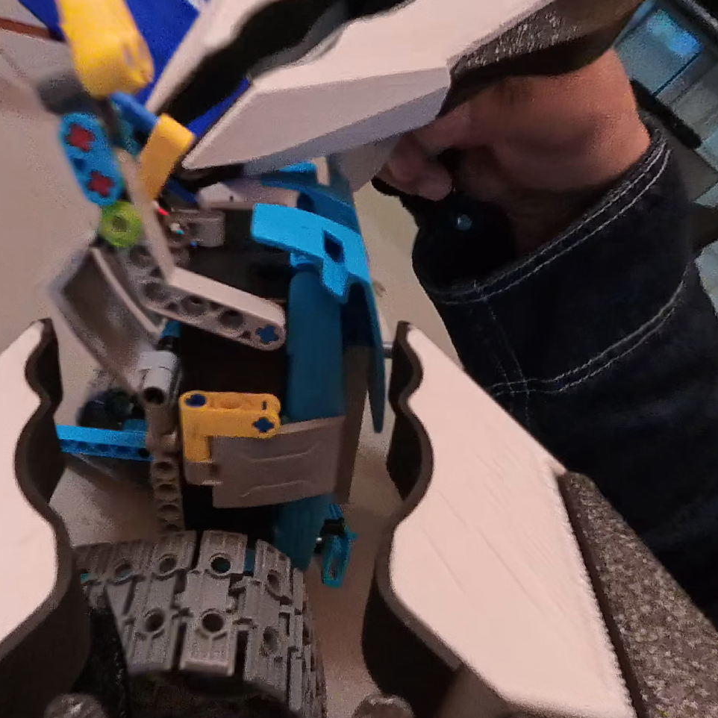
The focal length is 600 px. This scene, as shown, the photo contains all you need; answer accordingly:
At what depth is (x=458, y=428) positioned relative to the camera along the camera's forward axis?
103mm

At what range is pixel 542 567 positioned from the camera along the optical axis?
0.263ft

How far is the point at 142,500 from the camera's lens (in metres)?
0.238

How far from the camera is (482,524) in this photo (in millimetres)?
85

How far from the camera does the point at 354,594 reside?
300 mm

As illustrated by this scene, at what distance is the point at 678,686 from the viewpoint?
0.227 ft
